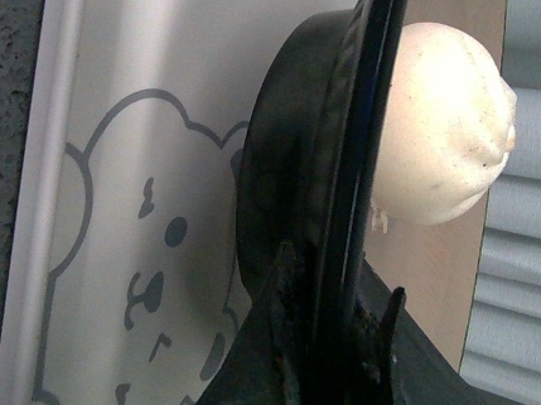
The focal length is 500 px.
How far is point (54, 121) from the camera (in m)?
0.095
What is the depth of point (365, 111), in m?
0.068
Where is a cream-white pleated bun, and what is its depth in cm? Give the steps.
Pixel: (448, 130)
Endpoints: (433, 223), (466, 34)
Span in pixels = √((466 − 433)² + (223 − 34)²) = 192 px
Physical span ≈ 5.1 cm
Depth = focal length × physical span / span in pixels = 500 × 5.1 / 192 = 13.3 cm
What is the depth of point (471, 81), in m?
0.127
